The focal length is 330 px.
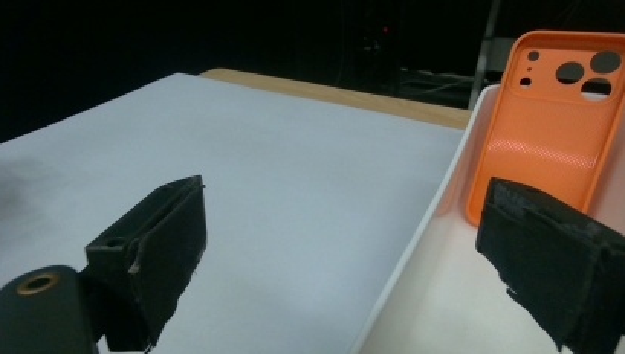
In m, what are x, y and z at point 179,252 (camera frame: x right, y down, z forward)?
(-0.031, 0.018, 0.077)

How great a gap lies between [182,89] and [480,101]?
1.612 feet

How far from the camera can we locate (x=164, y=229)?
7.1cm

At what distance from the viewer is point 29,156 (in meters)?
0.422

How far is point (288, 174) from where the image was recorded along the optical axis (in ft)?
1.151

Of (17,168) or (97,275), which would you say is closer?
(97,275)

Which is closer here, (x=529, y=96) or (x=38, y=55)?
(x=529, y=96)

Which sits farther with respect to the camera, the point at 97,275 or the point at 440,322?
the point at 440,322

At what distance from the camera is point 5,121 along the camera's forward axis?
2.825ft

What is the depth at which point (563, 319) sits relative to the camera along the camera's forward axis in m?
0.069

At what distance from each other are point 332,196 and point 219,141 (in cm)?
18.2

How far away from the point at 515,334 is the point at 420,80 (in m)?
2.098

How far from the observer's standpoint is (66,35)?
966 millimetres

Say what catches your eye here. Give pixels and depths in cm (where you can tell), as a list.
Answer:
- long white tray [413,261]
- orange phone case [552,154]: 24.7 cm

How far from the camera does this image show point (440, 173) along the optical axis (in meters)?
0.334

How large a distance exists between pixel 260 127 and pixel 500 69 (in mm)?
1508

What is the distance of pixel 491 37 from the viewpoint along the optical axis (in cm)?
147.3

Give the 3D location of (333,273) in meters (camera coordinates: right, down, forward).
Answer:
(0.016, 0.072, 0.246)
